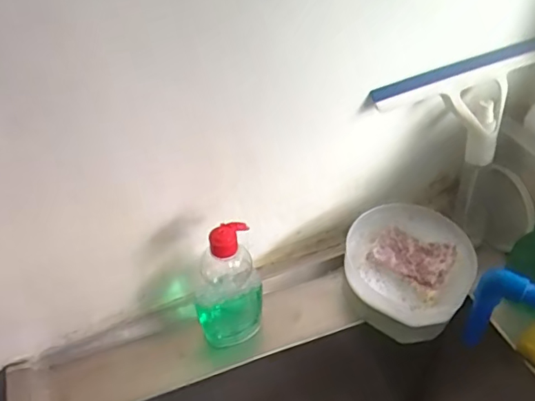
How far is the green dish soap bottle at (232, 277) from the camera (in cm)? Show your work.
Endpoints: (227, 222), (227, 347)
Real span ~ 12.9 cm
Span in pixels = 347 - 222 = 125 px
Focal length ~ 530 px
Depth = focal length * real span / span in pixels = 530 * 12.9 / 125 = 54.7 cm
